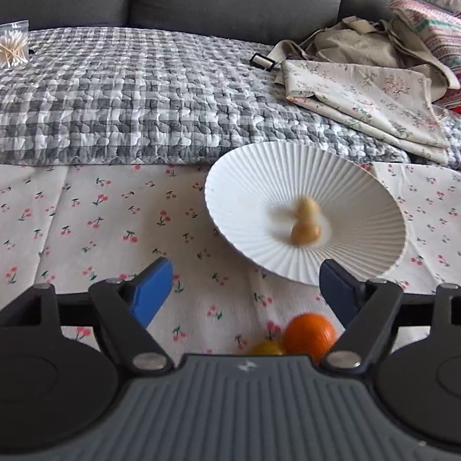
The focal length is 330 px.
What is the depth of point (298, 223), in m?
0.334
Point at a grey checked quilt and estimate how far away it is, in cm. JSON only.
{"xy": [97, 94], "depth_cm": 38.9}
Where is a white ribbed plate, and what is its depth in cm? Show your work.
Pixel: (254, 188)
Edge pixels: (207, 177), (403, 251)
Size in pixels = √((403 − 207)² + (251 − 177)²) = 210 px
Actual size ≈ 21.0 cm
Distance from the camera = focal length × actual size ÷ size in pixels = 330 × 21.0 ÷ 210 = 33.0 cm
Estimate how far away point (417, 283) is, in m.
0.312
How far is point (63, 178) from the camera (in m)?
0.346
